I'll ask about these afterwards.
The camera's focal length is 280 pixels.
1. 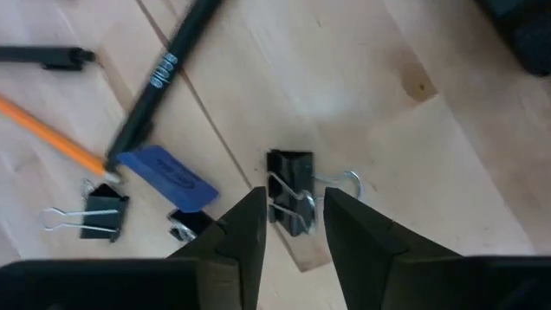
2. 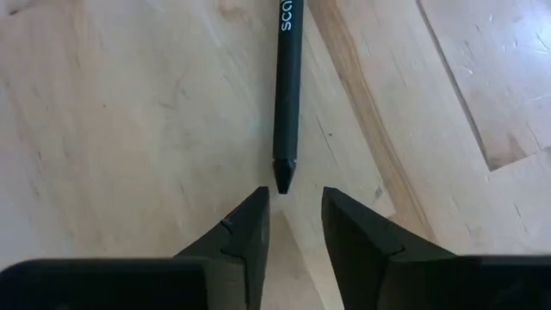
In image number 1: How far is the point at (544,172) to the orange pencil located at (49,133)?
about 0.245 m
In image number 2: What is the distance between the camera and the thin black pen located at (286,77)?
about 0.110 m
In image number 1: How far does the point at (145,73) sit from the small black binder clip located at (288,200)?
about 0.097 m
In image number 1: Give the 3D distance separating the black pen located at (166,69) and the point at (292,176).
about 0.076 m
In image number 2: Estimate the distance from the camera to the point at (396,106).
about 0.115 m
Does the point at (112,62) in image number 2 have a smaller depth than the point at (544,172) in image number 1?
no
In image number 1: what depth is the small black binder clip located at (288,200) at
about 0.119 m
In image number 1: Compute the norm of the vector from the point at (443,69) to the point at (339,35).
about 0.038 m
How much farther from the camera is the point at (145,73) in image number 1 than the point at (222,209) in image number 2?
0.028 m
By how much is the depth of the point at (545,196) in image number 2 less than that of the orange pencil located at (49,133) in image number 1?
0.060 m
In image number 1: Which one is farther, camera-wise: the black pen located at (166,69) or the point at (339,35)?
the black pen located at (166,69)
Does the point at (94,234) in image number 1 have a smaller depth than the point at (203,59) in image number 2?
no
